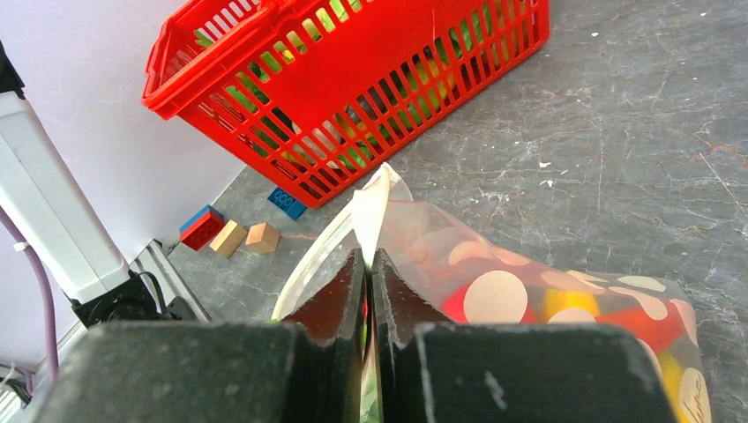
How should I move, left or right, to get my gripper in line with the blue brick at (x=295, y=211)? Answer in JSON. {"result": "left"}
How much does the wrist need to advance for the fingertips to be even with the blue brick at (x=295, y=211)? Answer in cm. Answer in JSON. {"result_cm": 25.4}
